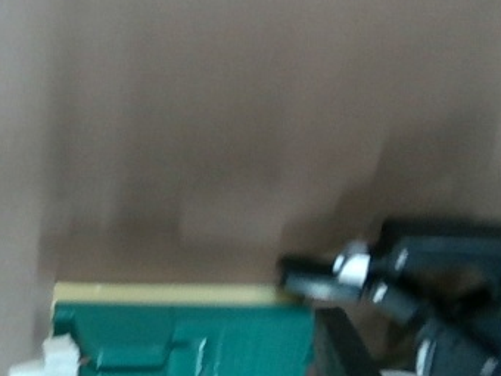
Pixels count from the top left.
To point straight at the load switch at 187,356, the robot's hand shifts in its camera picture down.
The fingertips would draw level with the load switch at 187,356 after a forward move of 82 mm.
